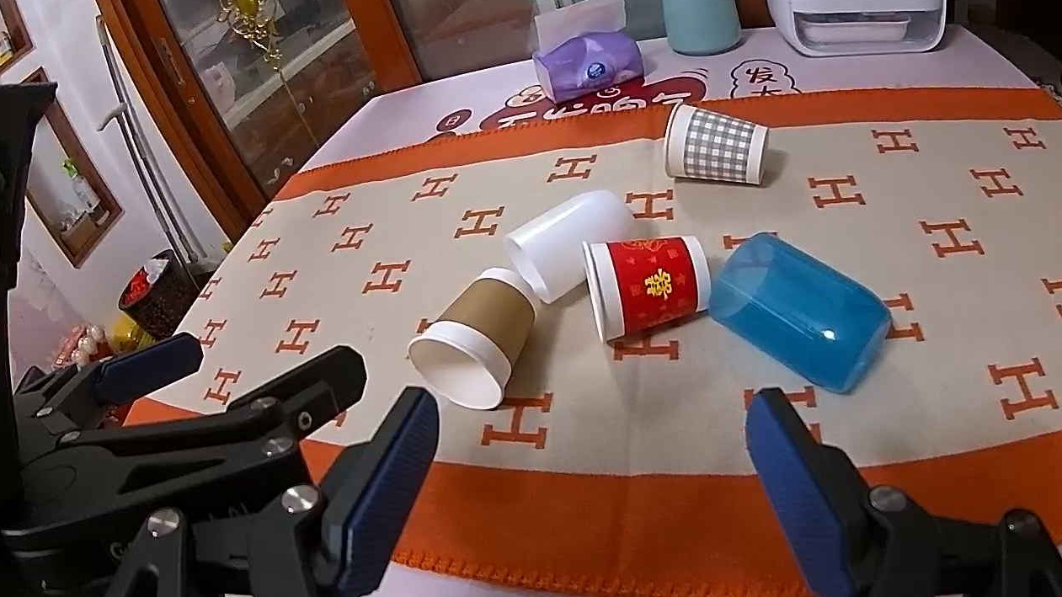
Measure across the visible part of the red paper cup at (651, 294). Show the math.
Physical size ≈ 5.7 cm
Edges: (642, 240), (656, 325)
Size in the image = √((656 - 642)² + (325 - 240)²) = 86 px
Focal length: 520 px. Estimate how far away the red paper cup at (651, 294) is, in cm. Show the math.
Depth = focal length · physical size / size in the image = 520 · 5.7 / 86 = 34.5 cm
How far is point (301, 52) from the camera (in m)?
0.960
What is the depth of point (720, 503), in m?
0.258
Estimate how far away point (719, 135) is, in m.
0.426
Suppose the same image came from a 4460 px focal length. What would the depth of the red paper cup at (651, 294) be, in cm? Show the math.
Depth = focal length · physical size / size in the image = 4460 · 5.7 / 86 = 295.6 cm
